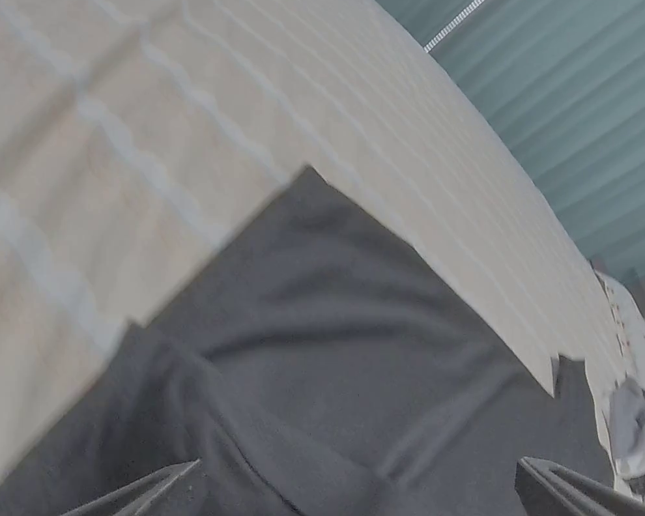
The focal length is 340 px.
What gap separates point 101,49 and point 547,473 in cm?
31.6

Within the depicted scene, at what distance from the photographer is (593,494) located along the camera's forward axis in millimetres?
51

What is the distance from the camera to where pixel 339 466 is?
0.15 metres

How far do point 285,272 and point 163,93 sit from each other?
15.0 centimetres

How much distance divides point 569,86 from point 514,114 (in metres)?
0.27

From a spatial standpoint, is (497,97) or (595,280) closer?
(595,280)

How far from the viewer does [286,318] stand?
0.18 metres

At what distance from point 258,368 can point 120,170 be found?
125 millimetres

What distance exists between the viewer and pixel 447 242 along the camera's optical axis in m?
0.36

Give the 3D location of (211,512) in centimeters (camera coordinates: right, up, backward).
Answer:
(-4.6, -9.7, -10.7)

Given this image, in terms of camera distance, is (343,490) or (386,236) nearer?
(343,490)

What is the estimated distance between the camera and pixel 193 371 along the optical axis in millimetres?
136

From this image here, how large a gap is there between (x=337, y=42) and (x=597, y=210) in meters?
1.56

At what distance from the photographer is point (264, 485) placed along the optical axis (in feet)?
0.41

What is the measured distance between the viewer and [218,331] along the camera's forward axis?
0.498ft

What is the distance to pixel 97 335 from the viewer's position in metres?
0.12

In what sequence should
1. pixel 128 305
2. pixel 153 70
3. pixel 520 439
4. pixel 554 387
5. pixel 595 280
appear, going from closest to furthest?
pixel 128 305
pixel 153 70
pixel 520 439
pixel 554 387
pixel 595 280

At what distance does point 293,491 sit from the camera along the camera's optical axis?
128 millimetres

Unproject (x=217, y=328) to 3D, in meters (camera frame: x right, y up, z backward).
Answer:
(-0.049, -0.032, -0.152)

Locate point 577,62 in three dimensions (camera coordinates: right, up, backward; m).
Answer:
(1.029, 0.863, -1.096)

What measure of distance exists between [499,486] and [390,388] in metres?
0.14

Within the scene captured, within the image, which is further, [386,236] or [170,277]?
[386,236]

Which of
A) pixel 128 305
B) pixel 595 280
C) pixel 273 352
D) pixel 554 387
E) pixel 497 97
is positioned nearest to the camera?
pixel 128 305
